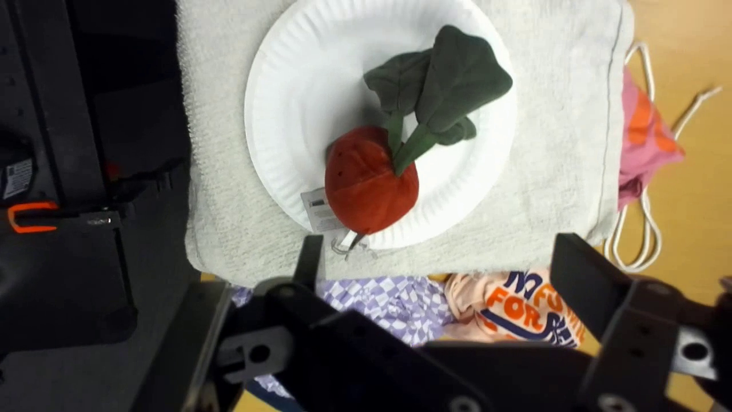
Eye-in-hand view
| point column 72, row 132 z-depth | 387 mm |
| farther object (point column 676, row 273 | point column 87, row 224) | point column 676, row 273 |
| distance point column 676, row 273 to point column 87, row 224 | 652 mm |
